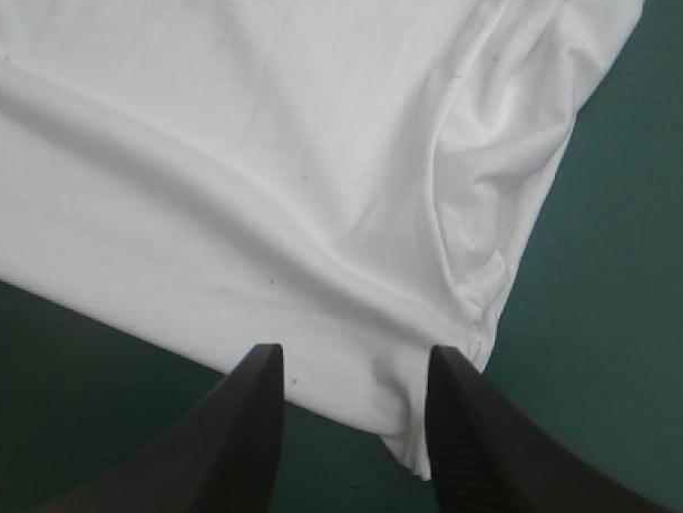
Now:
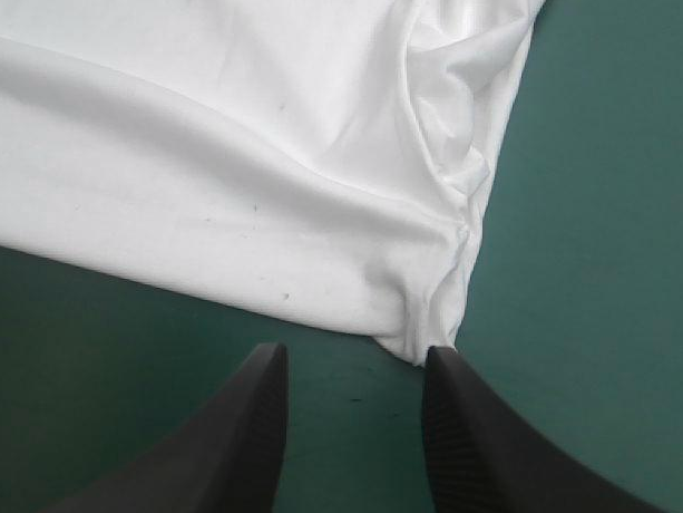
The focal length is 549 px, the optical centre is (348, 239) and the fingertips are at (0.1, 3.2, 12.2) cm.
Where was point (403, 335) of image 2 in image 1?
[405, 440]
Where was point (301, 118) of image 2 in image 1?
[323, 194]
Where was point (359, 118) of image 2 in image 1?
[381, 207]
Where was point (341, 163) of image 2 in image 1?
[359, 251]
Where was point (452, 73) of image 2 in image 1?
[480, 182]
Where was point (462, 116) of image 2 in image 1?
[486, 228]
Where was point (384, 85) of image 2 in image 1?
[410, 176]
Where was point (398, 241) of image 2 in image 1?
[408, 344]
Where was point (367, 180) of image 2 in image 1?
[383, 274]
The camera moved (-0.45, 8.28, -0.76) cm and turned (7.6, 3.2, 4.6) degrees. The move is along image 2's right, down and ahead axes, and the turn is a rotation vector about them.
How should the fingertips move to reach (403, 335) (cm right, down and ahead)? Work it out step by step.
Same point in image 1: (405, 440)
Lens distortion: small
Without the rotation = (405, 440) rotated by (-7.6, -3.2, -4.6) degrees = (396, 522)
Disparity in y = 522 − 335 = 187 px
Pixels from centre = 522 − 239 = 283 px
Depth = (focal length × move down − pixels from centre × move ahead) ÷ disparity = (549 × 8.28 − 283 × (-0.76)) ÷ 187 = (4545.72 − (-215.08)) ÷ 187 = 4760.8 ÷ 187 = 25.5 cm
Right of the camera = (x − centre x) × depth ÷ focal length = (403 − 348) × 25.5 ÷ 549 = 2.6 cm
Down from the camera = (y − centre y) × depth ÷ focal length = (335 − 239) × 25.5 ÷ 549 = 4.5 cm
Offset = (right, down, depth) − fingertips = (2.6, 4.5, 25.5) − (0.1, 3.2, 12.2) = (2.5, 1.3, 13.3) cm
Would closing now pinch that exact spot? no
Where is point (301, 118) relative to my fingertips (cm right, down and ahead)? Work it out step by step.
Same point in image 1: (323, 194)
Lens distortion: small
Without the rotation = (323, 194) rotated by (-7.6, -3.2, -4.6) degrees = (292, 270)
Disparity in y = 270 − 118 = 152 px
Pixels from centre = 270 − 239 = 31 px
Depth = (focal length × move down − pixels from centre × move ahead) ÷ disparity = (549 × 8.28 − 31 × (-0.76)) ÷ 152 = (4545.72 − (-23.56)) ÷ 152 = 4569.28 ÷ 152 = 30.1 cm
Right of the camera = (x − centre x) × depth ÷ focal length = (301 − 348) × 30.1 ÷ 549 = -2.6 cm
Down from the camera = (y − centre y) × depth ÷ focal length = (118 − 239) × 30.1 ÷ 549 = -6.6 cm
Offset = (right, down, depth) − fingertips = (-2.6, -6.6, 30.1) − (0.1, 3.2, 12.2) = (-2.7, -9.8, 17.9) cm
Would closing now pinch that exact spot? no
